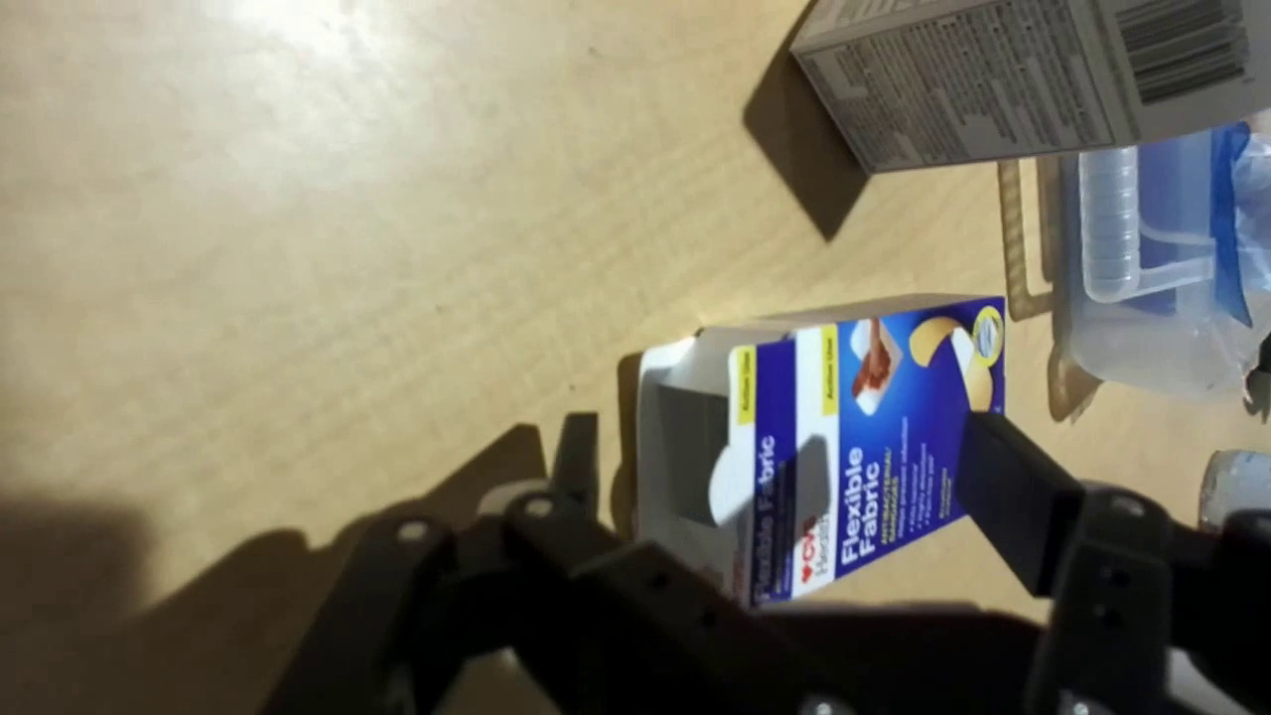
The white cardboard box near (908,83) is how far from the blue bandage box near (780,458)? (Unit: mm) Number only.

105

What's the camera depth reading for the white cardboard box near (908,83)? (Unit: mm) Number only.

192

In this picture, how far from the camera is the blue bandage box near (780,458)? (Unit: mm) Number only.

172

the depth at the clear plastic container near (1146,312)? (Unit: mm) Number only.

311

